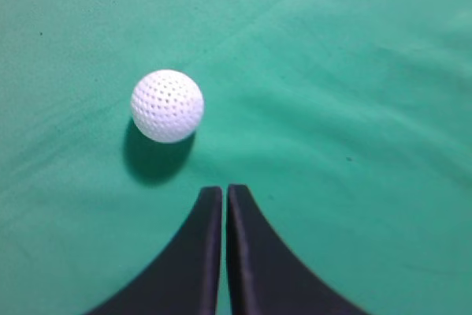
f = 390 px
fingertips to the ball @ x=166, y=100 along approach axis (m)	0.088
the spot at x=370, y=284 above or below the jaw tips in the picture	below
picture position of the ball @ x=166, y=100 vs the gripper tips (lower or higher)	higher
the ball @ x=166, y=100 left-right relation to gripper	left
